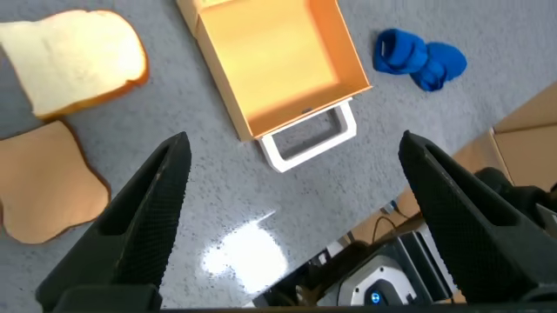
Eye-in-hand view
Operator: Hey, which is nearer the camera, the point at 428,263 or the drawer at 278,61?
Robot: The drawer at 278,61
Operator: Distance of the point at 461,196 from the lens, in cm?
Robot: 7.9 centimeters
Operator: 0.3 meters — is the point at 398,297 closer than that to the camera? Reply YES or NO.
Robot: NO
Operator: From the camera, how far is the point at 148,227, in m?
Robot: 0.078 meters
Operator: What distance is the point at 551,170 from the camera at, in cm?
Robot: 144.0 centimeters
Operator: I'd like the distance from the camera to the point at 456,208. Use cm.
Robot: 8.0 centimeters
